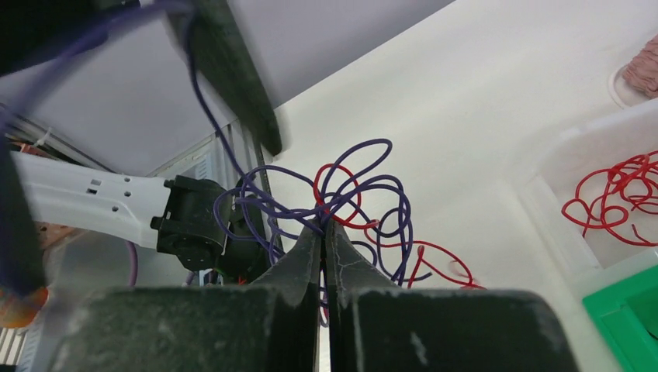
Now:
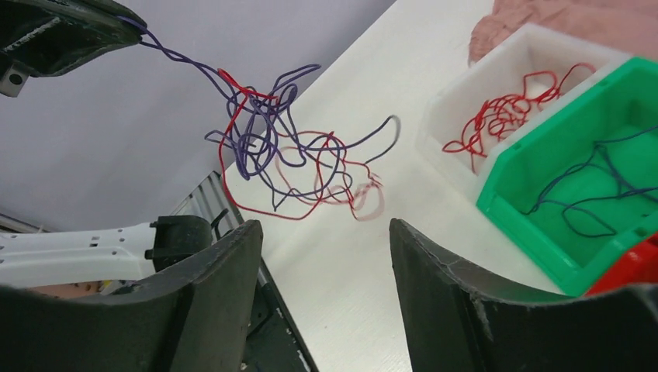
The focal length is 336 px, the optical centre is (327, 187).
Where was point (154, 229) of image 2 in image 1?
[167, 191]
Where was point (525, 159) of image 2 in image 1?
out of view
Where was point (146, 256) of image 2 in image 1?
[152, 225]
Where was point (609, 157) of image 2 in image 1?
out of view
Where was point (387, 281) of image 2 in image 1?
hidden
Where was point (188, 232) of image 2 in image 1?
[208, 208]
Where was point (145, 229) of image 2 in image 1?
[157, 188]
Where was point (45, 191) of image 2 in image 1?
[62, 94]
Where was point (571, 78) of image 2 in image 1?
out of view
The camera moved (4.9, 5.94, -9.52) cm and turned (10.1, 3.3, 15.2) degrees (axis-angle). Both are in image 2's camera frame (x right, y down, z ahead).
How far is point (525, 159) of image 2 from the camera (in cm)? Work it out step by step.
Match in image 1: out of view, so can't triangulate
Depth by eye ≈ 31.1 cm
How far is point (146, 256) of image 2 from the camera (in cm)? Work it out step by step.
Match in image 1: (152, 225)
Lens distortion: small
With the camera's turn undone = (152, 225) rotated by (-10.1, -3.3, -15.2) degrees = (143, 340)
Shift in y = 340 − 256 = 84 px
Pixels from centre = 340 − 187 = 153 px
Depth = (focal length × move down − pixels from centre × move ahead) / shift = (336 × 5.94 − 153 × (-9.52)) / 84 = (1995.84 − (-1456.56)) / 84 = 3452.4 / 84 = 41.1 cm
